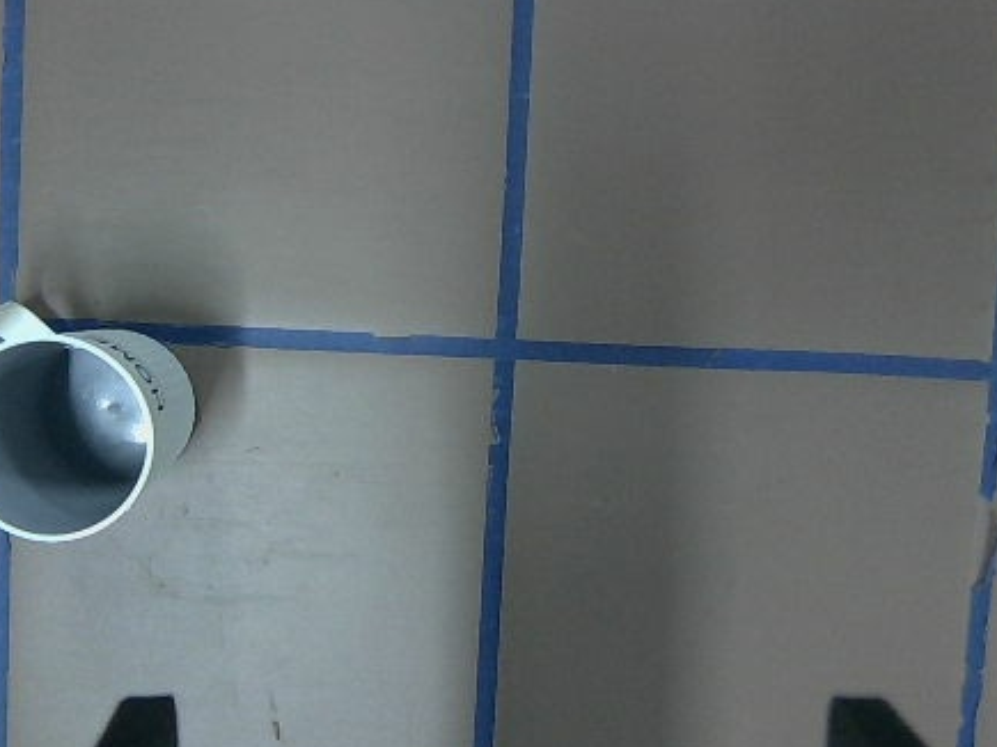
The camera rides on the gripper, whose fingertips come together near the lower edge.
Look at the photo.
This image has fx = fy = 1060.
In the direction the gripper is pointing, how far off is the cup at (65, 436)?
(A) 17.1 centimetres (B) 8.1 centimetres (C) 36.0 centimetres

(C) 36.0 centimetres

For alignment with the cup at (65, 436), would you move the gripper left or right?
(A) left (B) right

(A) left

